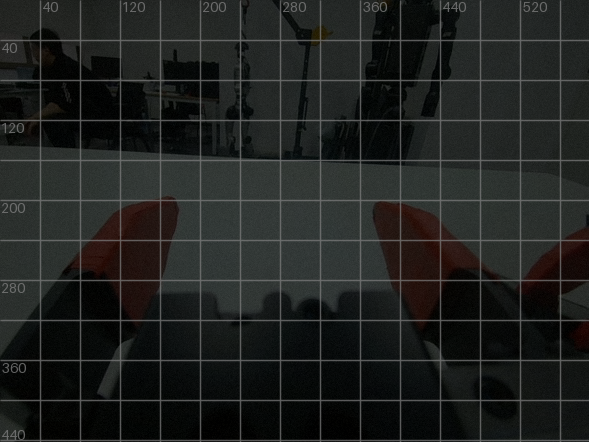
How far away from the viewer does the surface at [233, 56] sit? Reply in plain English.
Measured from the camera, the surface at [233, 56] is 11.9 ft away.
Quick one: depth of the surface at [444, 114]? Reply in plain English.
From where the picture was taken, the surface at [444, 114] is about 10.4 ft away.
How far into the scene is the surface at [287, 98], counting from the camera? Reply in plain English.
The picture puts the surface at [287, 98] at a depth of 12.8 ft.
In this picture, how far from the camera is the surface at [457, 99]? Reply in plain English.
The estimated depth of the surface at [457, 99] from the camera is 10.1 ft.
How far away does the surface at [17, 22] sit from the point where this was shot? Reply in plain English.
From the lens, the surface at [17, 22] is about 10.9 ft away.
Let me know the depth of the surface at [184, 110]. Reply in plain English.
Relative to the camera, the surface at [184, 110] sits at a depth of 13.6 ft.
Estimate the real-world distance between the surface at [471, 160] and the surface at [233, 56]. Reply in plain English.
The distance separating the surface at [471, 160] and the surface at [233, 56] is roughly 10.7 ft.
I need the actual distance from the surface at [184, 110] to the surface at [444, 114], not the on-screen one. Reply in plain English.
The surface at [184, 110] and the surface at [444, 114] sit about 11.4 ft from each other.
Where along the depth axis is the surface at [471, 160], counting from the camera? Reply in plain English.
The surface at [471, 160] sits 10.9 ft from the camera.
